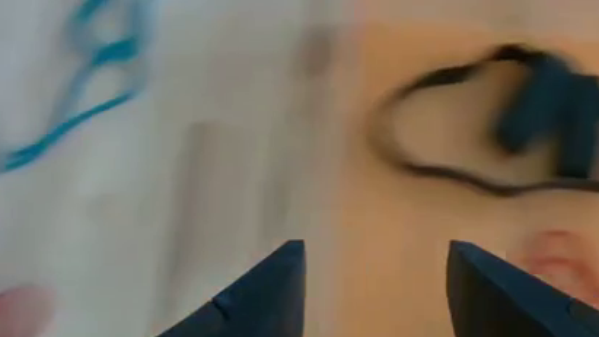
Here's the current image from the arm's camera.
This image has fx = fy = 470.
Input: Is the spot at pixel (177, 19) nearer the camera than the spot at pixel (369, 295) is?
A: Yes B: No
Output: B: No
Input: What's the distance from my viewpoint to the spot at pixel (51, 222)?
A: 32.6 centimeters B: 47.6 centimeters C: 22.4 centimeters
Output: C: 22.4 centimeters
Input: So how far away from us is the spot at pixel (184, 264) in this picture?
A: 21.8 centimeters B: 43.9 centimeters
Output: A: 21.8 centimeters
Input: How far does the spot at pixel (190, 153) lie from the point of view of this shot?
A: 23.6 centimeters B: 96.5 centimeters C: 37.7 centimeters D: 60.3 centimeters
Output: A: 23.6 centimeters
